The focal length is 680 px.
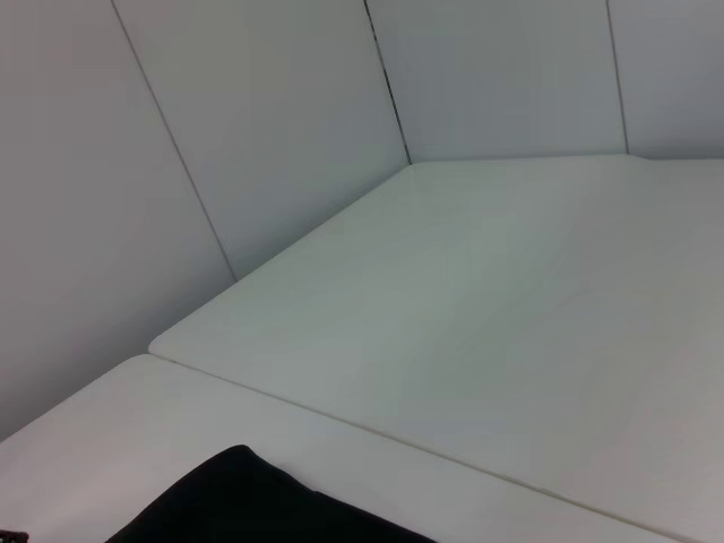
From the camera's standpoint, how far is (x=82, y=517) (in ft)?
2.01

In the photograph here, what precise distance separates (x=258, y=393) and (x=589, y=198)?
47.6 cm

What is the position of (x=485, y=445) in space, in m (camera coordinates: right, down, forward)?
(0.091, 0.133, 0.534)

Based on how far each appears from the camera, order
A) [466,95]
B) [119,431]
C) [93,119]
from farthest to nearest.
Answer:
1. [466,95]
2. [93,119]
3. [119,431]

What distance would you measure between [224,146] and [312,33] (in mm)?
228

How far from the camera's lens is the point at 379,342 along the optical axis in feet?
2.36

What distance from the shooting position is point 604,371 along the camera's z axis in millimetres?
568

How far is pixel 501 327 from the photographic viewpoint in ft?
2.20

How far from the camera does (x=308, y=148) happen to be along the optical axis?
108.8cm

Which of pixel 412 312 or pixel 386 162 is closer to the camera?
pixel 412 312

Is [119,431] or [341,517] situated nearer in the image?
[341,517]

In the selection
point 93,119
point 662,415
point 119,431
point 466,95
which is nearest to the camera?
point 662,415

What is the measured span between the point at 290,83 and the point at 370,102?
159mm

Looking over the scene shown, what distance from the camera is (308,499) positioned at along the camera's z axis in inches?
21.02

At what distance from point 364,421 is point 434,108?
0.66 meters

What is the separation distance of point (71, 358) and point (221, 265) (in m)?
0.24

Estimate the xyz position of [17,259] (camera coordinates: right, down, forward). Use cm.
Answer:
(-42.8, -1.7, 84.4)

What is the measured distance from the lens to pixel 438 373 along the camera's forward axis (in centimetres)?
63.7

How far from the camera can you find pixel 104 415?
76.2cm

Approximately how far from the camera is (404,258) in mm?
881

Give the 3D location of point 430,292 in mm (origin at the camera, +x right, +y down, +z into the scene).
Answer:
(70, 22, 779)

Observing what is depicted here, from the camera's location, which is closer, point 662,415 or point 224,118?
point 662,415

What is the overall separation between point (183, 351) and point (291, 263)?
8.49 inches
